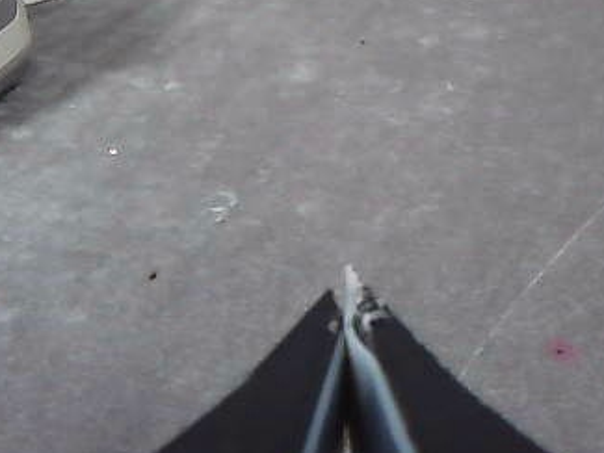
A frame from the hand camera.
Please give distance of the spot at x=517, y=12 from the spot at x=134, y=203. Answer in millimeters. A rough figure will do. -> 301 millimeters
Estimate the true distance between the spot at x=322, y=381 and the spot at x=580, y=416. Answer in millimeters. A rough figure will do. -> 198 millimeters
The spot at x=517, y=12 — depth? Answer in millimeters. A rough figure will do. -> 542 millimeters
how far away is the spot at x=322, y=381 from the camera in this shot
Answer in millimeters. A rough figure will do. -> 100 millimeters
